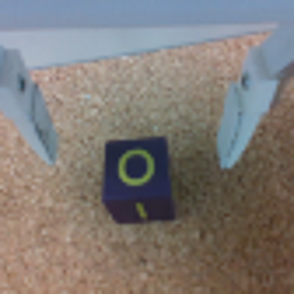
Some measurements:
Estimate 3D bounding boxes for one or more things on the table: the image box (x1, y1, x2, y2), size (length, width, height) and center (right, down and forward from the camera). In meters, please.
- dark purple cube: [102, 136, 175, 224]; [0.036, 0.035, 0.035]; [-0.003, 0.020, 0.204] m

